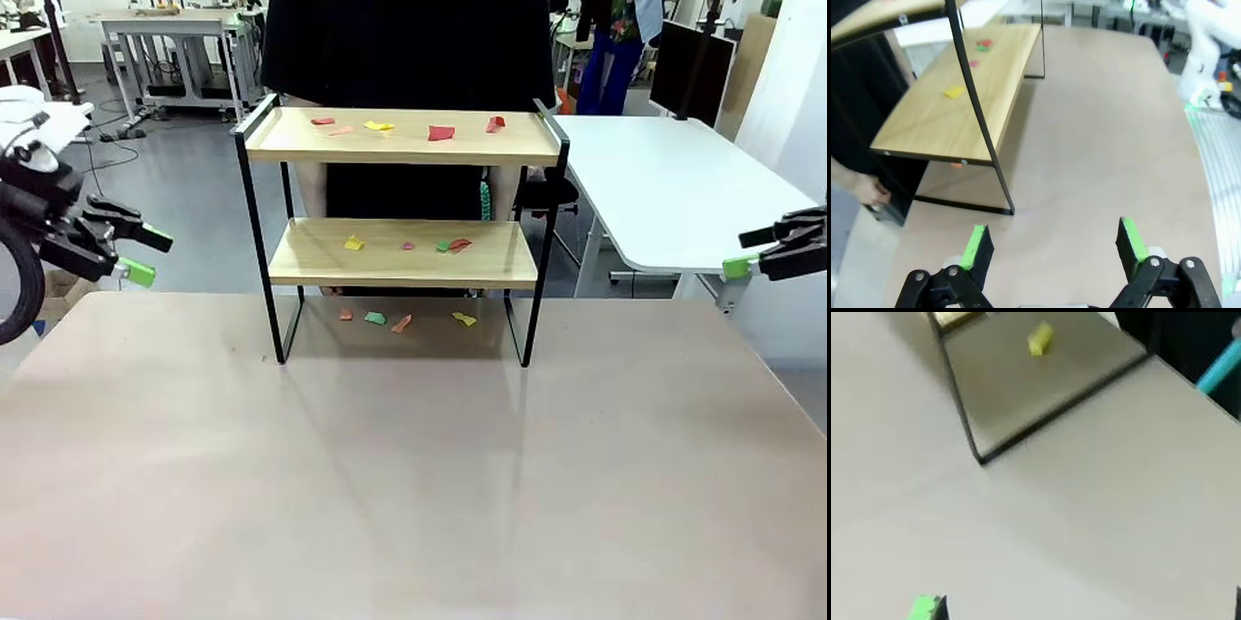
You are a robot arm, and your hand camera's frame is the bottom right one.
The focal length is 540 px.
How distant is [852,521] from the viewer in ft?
1.468

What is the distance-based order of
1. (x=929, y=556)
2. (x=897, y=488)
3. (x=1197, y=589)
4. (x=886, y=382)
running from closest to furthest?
1. (x=1197, y=589)
2. (x=929, y=556)
3. (x=897, y=488)
4. (x=886, y=382)

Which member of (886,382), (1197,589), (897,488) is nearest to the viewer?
(1197,589)

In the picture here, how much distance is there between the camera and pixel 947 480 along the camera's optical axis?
46.0 centimetres

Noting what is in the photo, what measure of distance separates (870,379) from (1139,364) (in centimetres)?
27.6

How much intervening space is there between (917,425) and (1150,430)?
0.709ft

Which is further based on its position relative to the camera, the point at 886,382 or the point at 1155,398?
the point at 886,382

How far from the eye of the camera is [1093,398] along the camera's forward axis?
1.616ft

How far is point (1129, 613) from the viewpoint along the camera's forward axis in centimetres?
38.1

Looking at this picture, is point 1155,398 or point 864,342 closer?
point 1155,398

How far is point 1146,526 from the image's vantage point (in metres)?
0.417

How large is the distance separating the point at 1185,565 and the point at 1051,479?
132mm

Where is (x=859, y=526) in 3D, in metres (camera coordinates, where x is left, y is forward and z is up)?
(0.151, 0.443, -0.053)

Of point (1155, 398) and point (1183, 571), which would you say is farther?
point (1155, 398)

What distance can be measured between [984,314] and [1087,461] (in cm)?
16.6

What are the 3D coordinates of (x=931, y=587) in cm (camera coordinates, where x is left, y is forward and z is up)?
(8.2, 40.7, -9.5)

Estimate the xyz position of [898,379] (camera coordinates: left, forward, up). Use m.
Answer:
(0.142, 0.534, 0.087)

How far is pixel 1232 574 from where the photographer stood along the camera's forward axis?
386 mm

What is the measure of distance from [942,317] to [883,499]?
188mm

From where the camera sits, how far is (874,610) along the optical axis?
1.314ft

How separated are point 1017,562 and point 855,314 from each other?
37.8 cm

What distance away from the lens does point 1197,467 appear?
44.1cm

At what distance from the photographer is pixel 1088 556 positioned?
0.409 meters
